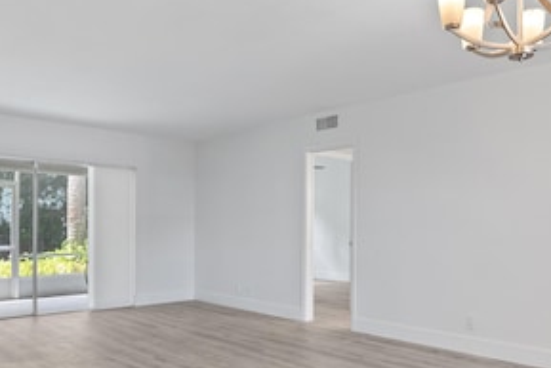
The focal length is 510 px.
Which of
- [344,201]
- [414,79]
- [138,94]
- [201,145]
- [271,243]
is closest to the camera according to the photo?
[414,79]

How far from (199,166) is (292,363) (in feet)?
16.9

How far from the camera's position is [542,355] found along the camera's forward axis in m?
4.18

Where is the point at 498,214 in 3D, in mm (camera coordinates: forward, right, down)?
(4639, 2146, 294)

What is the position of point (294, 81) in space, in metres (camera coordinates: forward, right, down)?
(5.38, 0.24, -1.03)

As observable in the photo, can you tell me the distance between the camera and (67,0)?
12.2 feet

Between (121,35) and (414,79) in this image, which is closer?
(121,35)

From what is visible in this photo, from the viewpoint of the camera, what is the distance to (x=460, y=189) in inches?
197

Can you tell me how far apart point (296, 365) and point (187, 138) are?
205 inches

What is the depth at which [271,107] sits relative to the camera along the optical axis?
661 cm

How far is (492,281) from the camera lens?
15.2ft

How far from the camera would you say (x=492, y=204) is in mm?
4692

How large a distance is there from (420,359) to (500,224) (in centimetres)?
151

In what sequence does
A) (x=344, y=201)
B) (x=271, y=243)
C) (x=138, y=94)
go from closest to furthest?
(x=138, y=94) < (x=271, y=243) < (x=344, y=201)

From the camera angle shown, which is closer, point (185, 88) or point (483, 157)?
point (483, 157)

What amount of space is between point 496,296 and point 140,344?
3804 mm

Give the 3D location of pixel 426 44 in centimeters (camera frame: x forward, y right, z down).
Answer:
(410, 123, -111)

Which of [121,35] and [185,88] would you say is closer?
[121,35]

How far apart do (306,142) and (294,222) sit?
3.62 ft

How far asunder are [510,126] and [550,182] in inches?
26.3

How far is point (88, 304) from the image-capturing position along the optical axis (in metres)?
8.39

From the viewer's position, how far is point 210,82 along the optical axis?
18.3 feet

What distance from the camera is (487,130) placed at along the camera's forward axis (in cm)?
482
